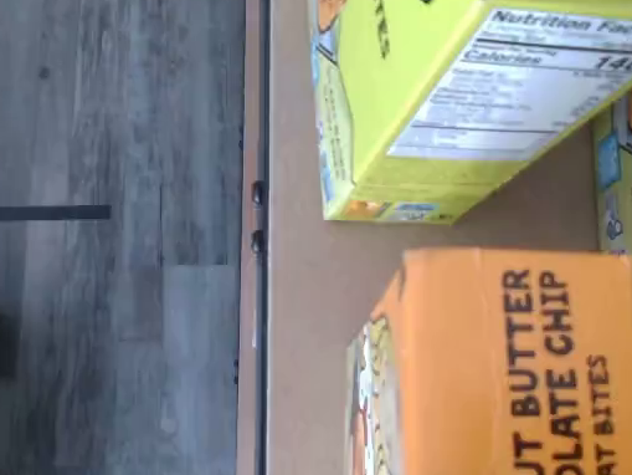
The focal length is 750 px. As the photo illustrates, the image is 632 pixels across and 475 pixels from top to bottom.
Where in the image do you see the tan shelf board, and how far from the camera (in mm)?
(297, 306), 263 mm

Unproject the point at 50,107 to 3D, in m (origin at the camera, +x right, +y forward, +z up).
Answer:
(-0.356, 1.019, 0.174)

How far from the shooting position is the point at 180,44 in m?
1.06

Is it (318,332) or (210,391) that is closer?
(318,332)

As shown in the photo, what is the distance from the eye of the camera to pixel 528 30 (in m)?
0.14

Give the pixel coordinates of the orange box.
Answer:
(544, 393)

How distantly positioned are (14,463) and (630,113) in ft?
2.80

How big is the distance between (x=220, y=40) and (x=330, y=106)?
34.14 inches

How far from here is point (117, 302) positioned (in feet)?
3.16

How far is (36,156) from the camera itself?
1.00 meters

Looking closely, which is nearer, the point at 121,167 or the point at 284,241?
the point at 284,241

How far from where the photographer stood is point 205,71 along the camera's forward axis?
41.46 inches

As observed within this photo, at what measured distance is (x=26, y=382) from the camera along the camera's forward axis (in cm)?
92.8

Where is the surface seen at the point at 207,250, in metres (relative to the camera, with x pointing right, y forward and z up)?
(-0.143, 0.991, -0.017)

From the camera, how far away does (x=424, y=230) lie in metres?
0.28

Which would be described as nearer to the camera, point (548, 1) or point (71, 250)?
point (548, 1)

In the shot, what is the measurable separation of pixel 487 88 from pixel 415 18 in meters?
0.02

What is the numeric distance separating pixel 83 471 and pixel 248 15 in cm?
61.8

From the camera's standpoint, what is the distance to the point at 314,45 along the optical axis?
267 millimetres
